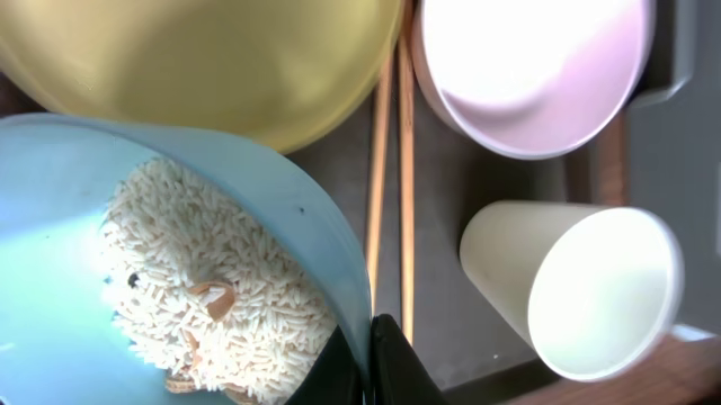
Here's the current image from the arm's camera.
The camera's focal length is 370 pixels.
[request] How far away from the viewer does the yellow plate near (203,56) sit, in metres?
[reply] 0.183 m
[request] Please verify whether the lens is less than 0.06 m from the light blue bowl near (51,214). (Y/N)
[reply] N
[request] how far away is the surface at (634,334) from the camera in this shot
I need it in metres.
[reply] 0.169 m
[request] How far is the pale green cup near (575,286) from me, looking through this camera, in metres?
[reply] 0.169 m
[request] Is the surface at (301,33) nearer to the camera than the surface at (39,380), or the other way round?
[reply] The surface at (39,380)
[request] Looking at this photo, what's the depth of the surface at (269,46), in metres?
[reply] 0.189 m
